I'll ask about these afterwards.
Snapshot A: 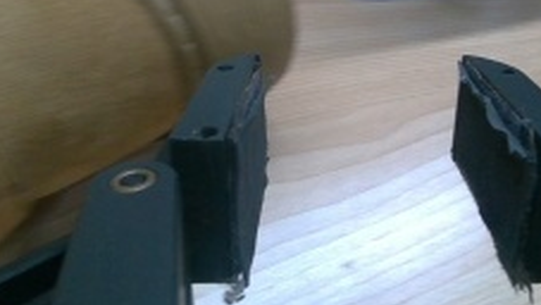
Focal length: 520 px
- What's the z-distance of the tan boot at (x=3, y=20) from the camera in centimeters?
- About 13.3 centimetres from the camera.
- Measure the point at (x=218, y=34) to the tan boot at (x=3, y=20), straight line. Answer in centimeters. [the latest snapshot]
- I get 5.5 centimetres.
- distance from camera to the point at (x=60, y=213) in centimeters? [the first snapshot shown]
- Depth: 19.1 centimetres.
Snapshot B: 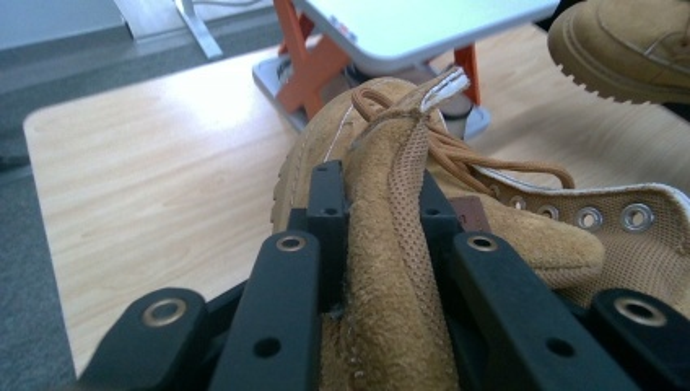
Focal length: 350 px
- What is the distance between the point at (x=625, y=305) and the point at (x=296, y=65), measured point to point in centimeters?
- My estimate is 35.4 centimetres.
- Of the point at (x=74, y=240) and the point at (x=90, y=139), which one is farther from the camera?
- It's the point at (x=90, y=139).
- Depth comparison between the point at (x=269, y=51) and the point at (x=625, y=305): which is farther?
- The farther one is the point at (x=269, y=51).
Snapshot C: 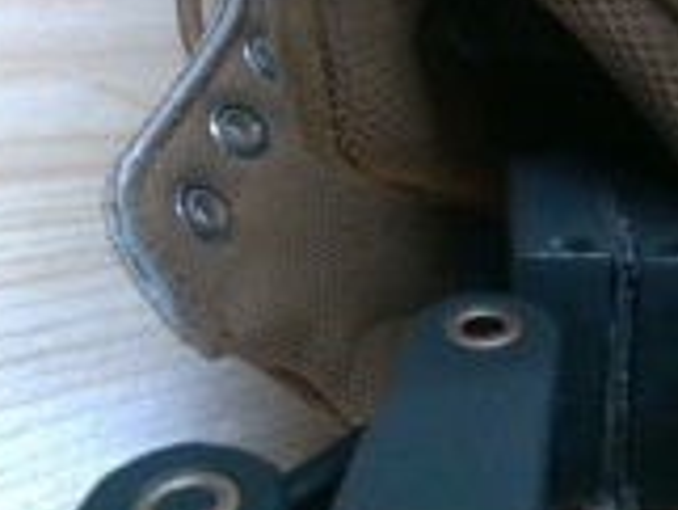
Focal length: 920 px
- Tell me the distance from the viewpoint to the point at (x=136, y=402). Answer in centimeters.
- It's 17.6 centimetres away.
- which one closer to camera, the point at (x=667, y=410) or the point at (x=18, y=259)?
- the point at (x=667, y=410)
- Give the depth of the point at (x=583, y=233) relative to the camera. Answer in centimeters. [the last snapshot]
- 8.3 centimetres, roughly.
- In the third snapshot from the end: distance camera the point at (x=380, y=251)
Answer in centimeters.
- Looks like 20.0 centimetres.
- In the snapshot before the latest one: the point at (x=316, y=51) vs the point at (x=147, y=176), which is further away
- The point at (x=147, y=176), by depth.
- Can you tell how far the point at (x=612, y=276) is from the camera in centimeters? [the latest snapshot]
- 8.1 centimetres or so.
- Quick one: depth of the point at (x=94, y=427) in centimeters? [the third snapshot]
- It's about 17.4 centimetres away.
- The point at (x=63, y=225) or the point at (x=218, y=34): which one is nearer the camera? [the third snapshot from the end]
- The nearer one is the point at (x=218, y=34).
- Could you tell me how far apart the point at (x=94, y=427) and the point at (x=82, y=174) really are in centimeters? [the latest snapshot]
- I get 5.4 centimetres.
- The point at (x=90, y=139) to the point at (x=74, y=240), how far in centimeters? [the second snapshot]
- Straight line: 13.2 centimetres.
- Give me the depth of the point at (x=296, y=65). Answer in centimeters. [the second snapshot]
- Estimated at 36.4 centimetres.
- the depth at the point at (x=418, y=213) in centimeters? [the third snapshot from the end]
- It's 21.1 centimetres away.
